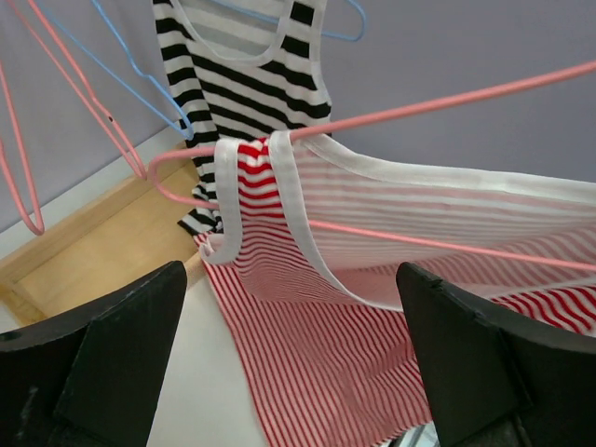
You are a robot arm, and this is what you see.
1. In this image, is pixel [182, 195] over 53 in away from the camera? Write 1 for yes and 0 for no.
0
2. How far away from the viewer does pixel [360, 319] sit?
22.8 in from the camera.
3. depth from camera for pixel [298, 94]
Approximately 18.7 in.
